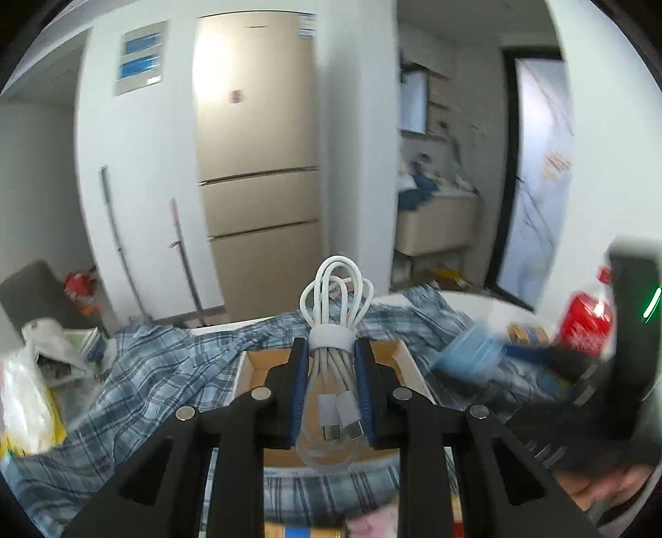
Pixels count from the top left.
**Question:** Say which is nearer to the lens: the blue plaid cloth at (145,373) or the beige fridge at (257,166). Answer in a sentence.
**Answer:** In the comparison between the blue plaid cloth at (145,373) and the beige fridge at (257,166), the closer to the camera is the blue plaid cloth.

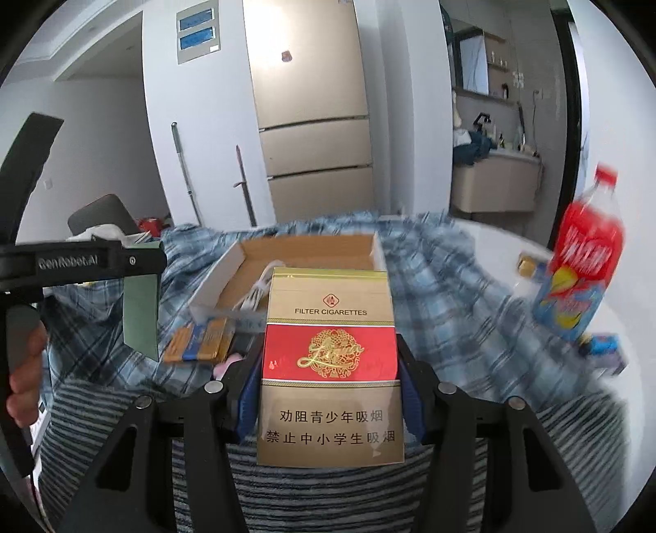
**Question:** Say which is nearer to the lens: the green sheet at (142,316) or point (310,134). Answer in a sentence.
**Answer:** In the comparison between the green sheet at (142,316) and point (310,134), the closer to the camera is the green sheet at (142,316).

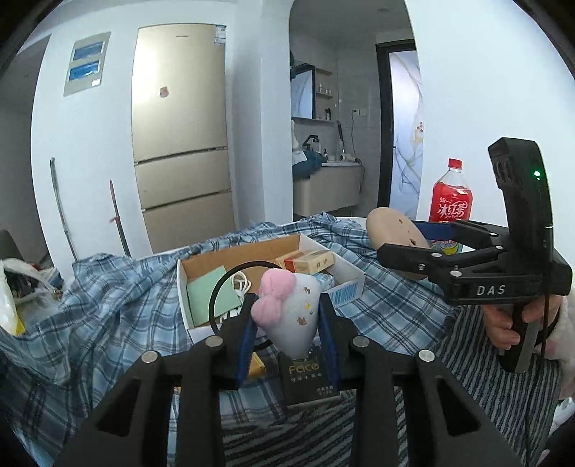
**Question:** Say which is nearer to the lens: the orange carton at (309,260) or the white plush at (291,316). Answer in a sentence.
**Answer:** In the comparison between the orange carton at (309,260) and the white plush at (291,316), the closer to the camera is the white plush.

